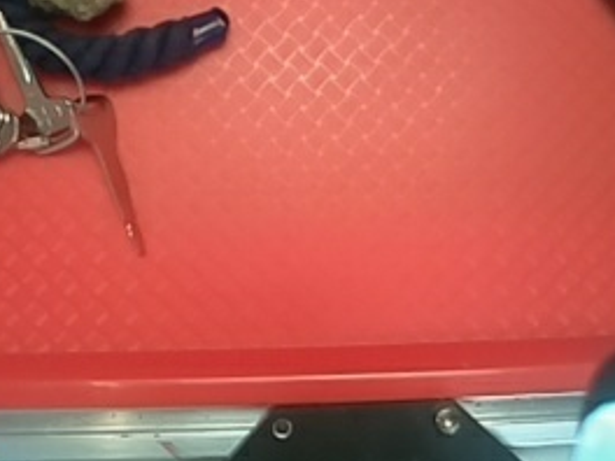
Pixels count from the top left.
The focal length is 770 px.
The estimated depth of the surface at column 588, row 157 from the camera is 30.4 cm.
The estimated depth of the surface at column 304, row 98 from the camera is 30.1 cm.
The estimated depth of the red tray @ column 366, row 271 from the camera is 30.0 cm.
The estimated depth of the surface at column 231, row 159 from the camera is 29.9 cm.
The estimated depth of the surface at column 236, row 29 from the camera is 30.0 cm.
